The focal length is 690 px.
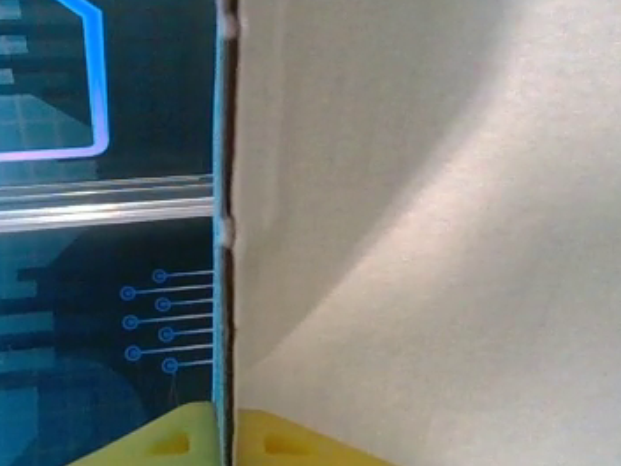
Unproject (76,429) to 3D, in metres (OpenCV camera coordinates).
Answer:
(-0.244, 0.206, 0.703)

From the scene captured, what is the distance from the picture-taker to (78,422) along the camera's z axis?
70.8 centimetres

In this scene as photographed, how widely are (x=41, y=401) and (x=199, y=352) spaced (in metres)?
0.178

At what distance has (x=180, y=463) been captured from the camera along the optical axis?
3.00 inches

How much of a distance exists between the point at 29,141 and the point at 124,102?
0.397 ft

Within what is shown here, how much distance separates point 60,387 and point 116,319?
97mm

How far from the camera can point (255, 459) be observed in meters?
0.078

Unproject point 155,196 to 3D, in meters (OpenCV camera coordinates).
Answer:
(-0.191, -0.045, 0.833)

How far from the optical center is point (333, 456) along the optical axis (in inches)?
3.12

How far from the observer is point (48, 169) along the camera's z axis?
77.5cm

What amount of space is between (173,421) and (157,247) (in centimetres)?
76.0

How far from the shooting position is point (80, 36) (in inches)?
24.11

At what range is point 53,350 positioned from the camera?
73.7cm

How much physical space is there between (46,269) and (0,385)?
5.61 inches

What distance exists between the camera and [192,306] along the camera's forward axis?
801 mm

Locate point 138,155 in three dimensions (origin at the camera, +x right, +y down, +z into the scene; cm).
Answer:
(-20.2, -9.1, 78.8)

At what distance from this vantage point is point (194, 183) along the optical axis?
84.4 cm

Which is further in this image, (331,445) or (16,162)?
(16,162)

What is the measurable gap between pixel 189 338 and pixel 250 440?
716 mm
